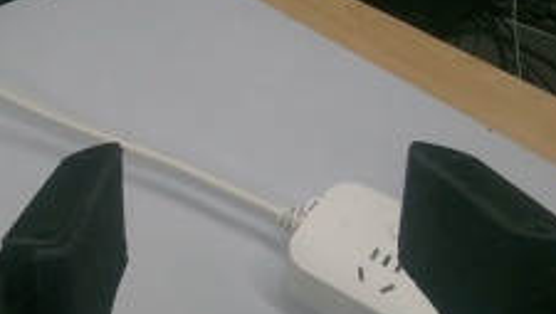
nearer item, the spot at pixel <310, 290> vs the spot at pixel <238, 124>: the spot at pixel <310, 290>
nearer item, the spot at pixel <522, 114> vs the spot at pixel <243, 300>: the spot at pixel <243, 300>
nearer item, the spot at pixel <193, 87> vs the spot at pixel <171, 191>: the spot at pixel <171, 191>
lens-to-spot at pixel <223, 248> distance: 30.5 centimeters
the spot at pixel <171, 191> to the spot at pixel <310, 290> dist: 11.1 centimeters
